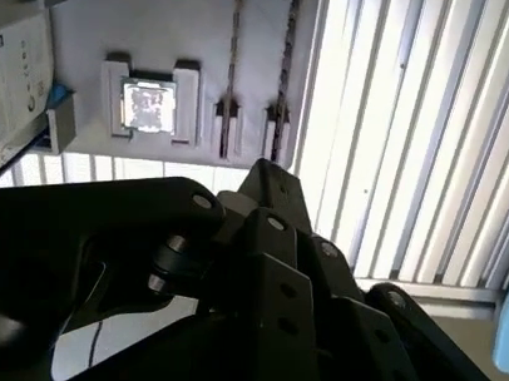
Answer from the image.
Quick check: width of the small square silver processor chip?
Roughly 1.4 inches.
